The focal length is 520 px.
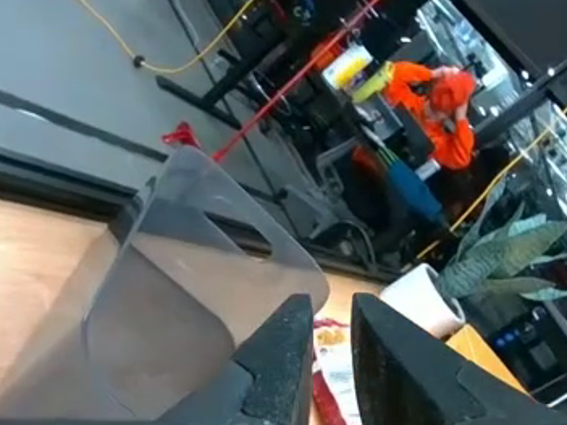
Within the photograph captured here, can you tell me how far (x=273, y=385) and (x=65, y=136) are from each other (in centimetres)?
206.2

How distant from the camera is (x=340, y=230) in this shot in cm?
72.0

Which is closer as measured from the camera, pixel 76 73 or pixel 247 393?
pixel 247 393

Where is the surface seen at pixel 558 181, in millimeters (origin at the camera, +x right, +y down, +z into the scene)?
(1577, -175, 3006)

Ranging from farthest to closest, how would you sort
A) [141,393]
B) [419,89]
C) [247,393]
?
[419,89] > [141,393] > [247,393]

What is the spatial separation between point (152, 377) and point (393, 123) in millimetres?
2282

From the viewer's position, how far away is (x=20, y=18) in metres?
2.205

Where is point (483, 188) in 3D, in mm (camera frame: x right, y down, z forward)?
(1087, -130, 2847)

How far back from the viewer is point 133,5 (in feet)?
11.131

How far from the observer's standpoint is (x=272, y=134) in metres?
4.122

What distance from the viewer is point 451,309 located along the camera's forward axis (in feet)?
2.384

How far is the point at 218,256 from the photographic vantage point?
0.368m

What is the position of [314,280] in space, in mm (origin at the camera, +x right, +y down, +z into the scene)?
(21, 47, 364)

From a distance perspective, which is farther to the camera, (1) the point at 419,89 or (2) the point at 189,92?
(2) the point at 189,92

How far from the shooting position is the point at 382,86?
7.925 feet

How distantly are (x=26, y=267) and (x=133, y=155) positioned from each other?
6.746ft

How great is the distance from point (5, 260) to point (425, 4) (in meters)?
3.512

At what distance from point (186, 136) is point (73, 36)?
71.0 cm

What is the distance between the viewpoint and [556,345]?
4.152 ft

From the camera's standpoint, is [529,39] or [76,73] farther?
[529,39]

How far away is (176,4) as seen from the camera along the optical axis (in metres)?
4.024

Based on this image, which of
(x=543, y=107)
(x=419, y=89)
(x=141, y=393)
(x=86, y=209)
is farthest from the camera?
(x=543, y=107)

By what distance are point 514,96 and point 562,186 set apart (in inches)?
23.60
